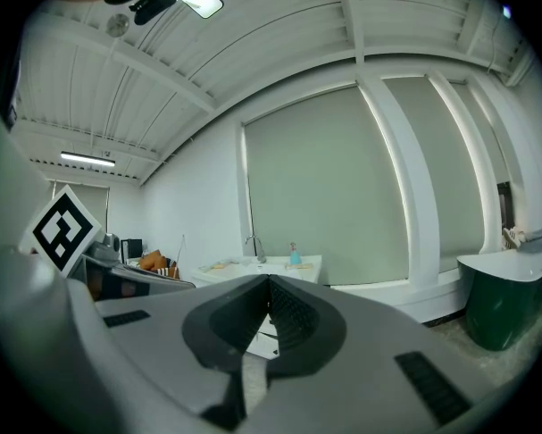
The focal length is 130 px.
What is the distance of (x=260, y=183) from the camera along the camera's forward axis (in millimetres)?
1482

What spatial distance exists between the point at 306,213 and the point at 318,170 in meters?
0.432

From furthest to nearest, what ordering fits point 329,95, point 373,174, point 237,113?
point 237,113 → point 329,95 → point 373,174

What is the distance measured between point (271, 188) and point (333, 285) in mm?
1150

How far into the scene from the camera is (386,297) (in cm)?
78.5

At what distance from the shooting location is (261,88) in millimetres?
1169

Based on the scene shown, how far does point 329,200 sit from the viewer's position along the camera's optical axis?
45.32 inches

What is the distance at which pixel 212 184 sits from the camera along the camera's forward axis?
62.42 inches

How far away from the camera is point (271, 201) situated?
1421 mm

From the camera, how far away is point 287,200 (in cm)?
133.7

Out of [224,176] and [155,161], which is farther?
[155,161]

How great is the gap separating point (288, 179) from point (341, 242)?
0.781m

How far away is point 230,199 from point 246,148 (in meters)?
0.697

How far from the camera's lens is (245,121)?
1.542 meters

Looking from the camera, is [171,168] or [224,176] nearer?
[224,176]

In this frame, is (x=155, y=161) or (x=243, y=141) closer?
(x=243, y=141)

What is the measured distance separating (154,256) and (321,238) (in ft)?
9.381

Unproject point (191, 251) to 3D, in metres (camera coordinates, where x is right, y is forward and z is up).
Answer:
(-1.159, 1.796, -0.509)

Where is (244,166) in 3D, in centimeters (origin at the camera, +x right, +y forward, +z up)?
(-32.3, 154.0, 60.4)

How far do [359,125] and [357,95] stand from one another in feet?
1.299

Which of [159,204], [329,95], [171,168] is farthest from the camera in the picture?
[159,204]

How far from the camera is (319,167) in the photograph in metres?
1.185

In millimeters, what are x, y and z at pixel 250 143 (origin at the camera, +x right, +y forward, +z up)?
(-261, 1546, 920)
